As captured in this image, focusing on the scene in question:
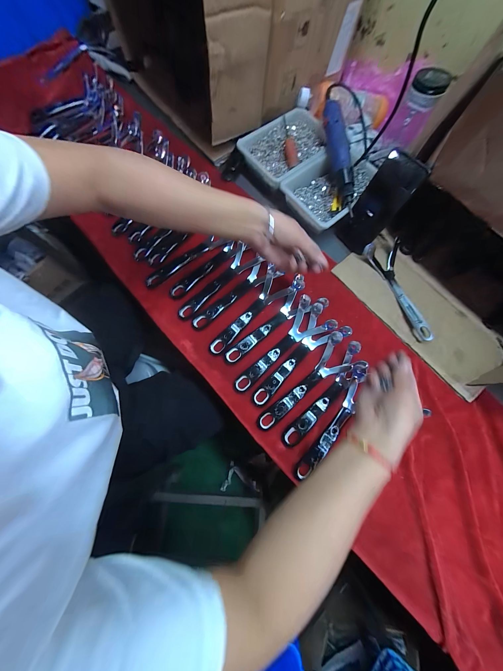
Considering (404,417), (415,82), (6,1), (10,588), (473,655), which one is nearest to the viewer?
(10,588)

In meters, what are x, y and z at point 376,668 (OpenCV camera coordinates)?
(0.242, 0.646, 0.420)

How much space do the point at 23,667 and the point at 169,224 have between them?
38.5cm

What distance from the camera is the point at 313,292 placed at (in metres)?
0.45

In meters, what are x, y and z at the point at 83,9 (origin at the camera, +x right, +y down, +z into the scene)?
(-0.484, -0.940, 0.625)

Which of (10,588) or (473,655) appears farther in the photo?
(473,655)

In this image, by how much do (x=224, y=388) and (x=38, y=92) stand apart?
953mm

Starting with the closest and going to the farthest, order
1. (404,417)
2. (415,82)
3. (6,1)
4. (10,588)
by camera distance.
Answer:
1. (10,588)
2. (404,417)
3. (415,82)
4. (6,1)

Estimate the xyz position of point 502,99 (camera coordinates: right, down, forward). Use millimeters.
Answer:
(301, -283, 260)

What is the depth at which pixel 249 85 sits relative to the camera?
1.465ft

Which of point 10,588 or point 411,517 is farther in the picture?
point 411,517

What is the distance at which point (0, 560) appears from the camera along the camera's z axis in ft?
0.40

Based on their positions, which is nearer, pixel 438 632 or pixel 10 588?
pixel 10 588

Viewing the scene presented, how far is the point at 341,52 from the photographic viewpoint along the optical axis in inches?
19.74

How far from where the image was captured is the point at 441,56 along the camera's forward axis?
46.7 cm

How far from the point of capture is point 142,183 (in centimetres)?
27.4

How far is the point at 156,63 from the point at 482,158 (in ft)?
2.90

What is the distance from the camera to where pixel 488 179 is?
0.31m

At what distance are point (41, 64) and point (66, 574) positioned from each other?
44.64 inches

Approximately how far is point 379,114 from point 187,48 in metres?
0.54

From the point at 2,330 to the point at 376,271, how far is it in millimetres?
570

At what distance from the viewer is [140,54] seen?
63.3cm

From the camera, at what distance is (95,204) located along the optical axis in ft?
0.94
